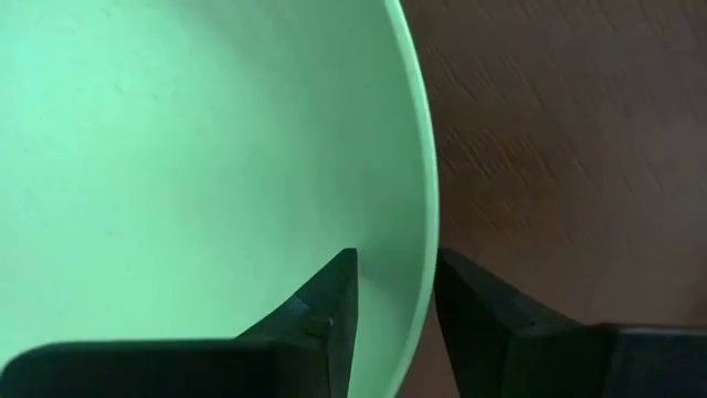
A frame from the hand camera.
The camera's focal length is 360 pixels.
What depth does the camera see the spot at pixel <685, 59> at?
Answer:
10.5 cm.
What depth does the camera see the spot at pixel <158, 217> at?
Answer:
12.7 cm.
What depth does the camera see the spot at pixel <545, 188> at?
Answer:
12.0 cm.
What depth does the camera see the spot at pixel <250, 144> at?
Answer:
11.6 cm.
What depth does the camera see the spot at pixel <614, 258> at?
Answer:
12.7 cm.
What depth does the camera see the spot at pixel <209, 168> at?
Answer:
12.0 cm.
